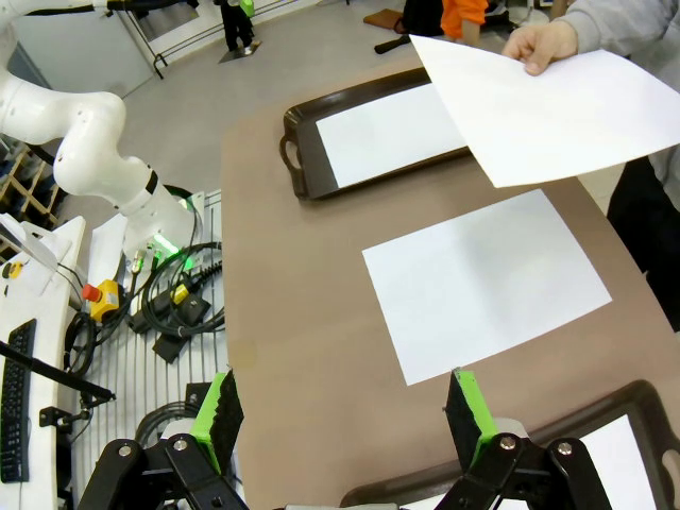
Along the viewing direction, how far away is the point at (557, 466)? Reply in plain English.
About 7.8 centimetres from the camera.
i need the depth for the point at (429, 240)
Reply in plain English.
Its depth is about 53.7 centimetres.
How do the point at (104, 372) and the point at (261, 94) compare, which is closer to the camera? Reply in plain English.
The point at (104, 372).
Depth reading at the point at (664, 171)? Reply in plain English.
About 44.5 centimetres from the camera.
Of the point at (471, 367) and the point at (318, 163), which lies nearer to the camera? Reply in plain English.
The closer one is the point at (471, 367).
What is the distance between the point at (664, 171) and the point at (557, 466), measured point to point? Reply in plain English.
Roughly 62.7 centimetres in a straight line.
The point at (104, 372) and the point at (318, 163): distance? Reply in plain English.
Around 65.9 centimetres, point to point.
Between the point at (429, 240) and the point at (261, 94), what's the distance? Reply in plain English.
~243.7 centimetres
